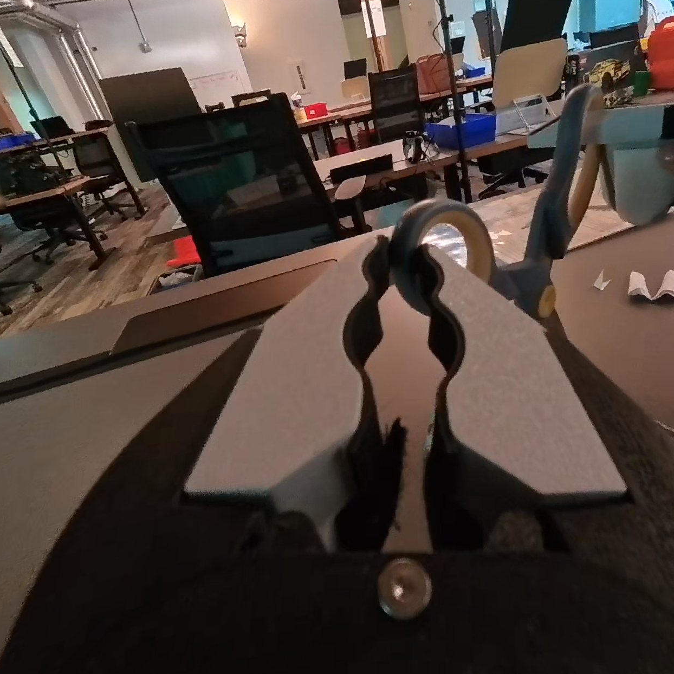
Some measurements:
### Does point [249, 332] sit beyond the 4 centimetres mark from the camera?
yes

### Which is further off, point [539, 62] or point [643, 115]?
point [539, 62]

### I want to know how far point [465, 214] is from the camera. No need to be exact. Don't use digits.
fourteen centimetres

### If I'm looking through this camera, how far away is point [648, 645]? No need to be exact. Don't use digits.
four centimetres

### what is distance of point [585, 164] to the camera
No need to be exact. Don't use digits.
twenty centimetres

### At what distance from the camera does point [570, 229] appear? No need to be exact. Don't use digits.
nineteen centimetres

